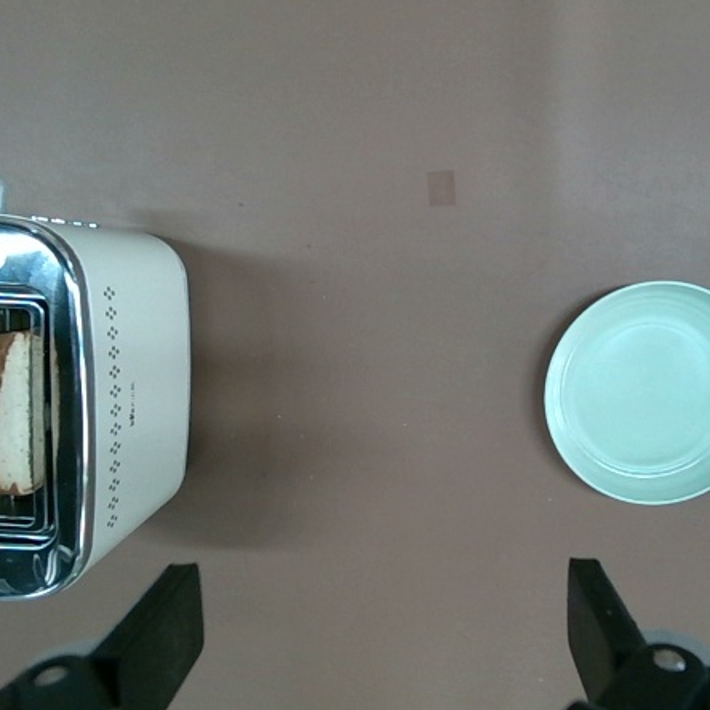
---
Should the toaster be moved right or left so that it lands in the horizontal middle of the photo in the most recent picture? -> right
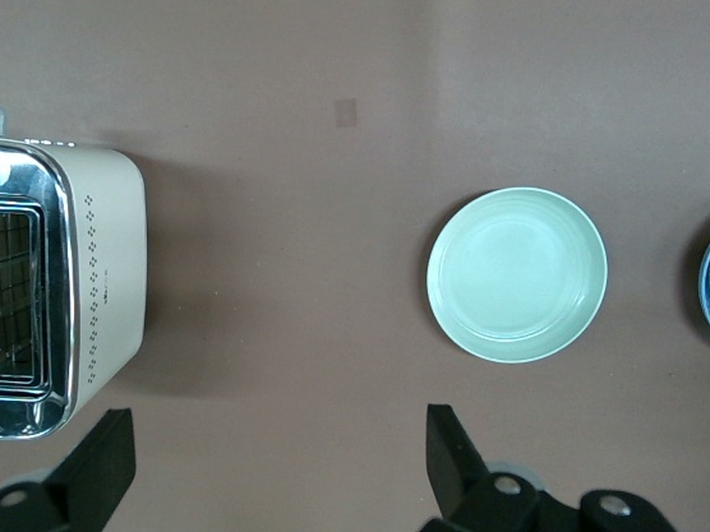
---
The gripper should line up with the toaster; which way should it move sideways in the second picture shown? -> left
